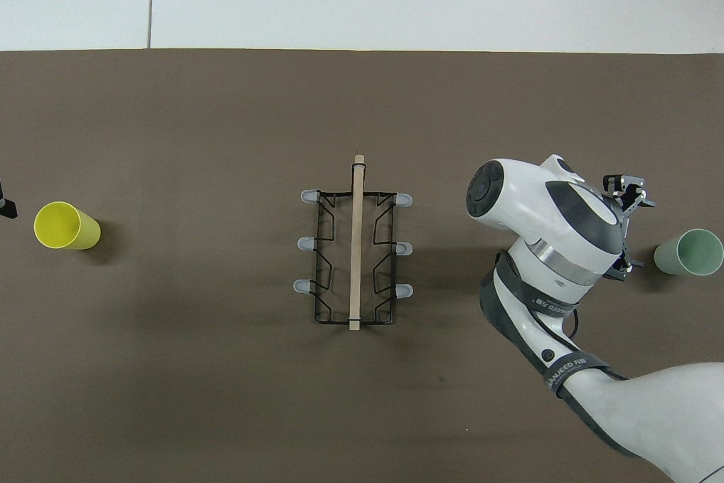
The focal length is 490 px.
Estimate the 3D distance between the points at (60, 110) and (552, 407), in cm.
102.1
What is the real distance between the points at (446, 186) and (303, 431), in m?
0.493
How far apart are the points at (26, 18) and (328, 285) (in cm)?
76.0
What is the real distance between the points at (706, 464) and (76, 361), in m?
0.874
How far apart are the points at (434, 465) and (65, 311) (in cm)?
68.3
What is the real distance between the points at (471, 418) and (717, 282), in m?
0.493
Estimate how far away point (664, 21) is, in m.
0.918
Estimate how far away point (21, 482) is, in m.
0.809
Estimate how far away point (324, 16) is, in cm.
91.4
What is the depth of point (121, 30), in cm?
91.0
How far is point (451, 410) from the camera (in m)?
0.827
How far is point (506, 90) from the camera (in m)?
0.890
